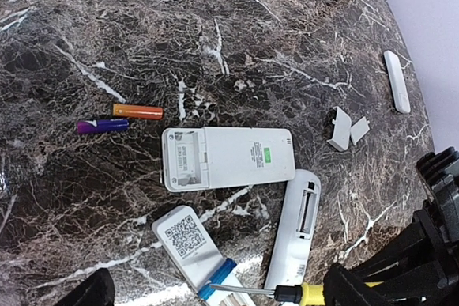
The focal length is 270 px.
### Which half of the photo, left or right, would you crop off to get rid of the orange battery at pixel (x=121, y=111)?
left

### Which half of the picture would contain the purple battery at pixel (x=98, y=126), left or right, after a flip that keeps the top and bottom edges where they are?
right

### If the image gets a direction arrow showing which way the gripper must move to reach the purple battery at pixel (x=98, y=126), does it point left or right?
left

